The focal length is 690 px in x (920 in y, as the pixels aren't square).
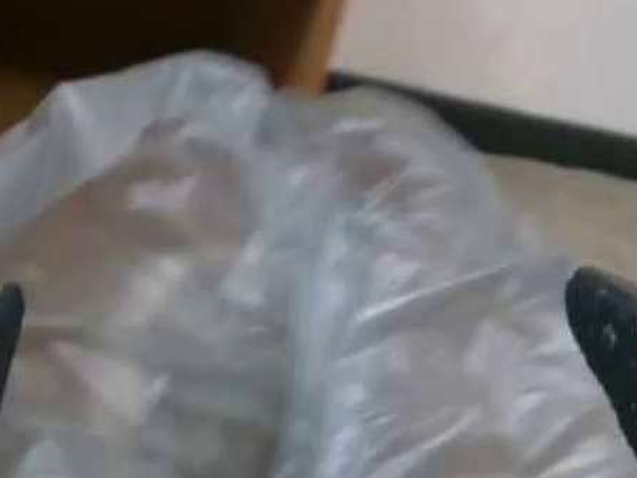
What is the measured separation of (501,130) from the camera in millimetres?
924

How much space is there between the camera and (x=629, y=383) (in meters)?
0.116

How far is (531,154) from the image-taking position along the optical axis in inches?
37.21

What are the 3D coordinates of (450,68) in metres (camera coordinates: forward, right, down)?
(0.876, 0.162, -0.158)

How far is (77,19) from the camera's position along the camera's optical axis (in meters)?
0.655

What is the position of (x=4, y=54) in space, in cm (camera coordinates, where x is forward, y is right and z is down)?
(58.8, -28.1, -12.4)

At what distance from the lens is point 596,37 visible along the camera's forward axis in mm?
904

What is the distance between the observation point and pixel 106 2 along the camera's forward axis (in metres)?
0.667

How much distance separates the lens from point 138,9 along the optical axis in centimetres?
67.9

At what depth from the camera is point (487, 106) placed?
35.74 inches

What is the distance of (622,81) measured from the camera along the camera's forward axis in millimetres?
954

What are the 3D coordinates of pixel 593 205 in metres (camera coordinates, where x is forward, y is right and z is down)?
(0.905, 0.343, -0.031)
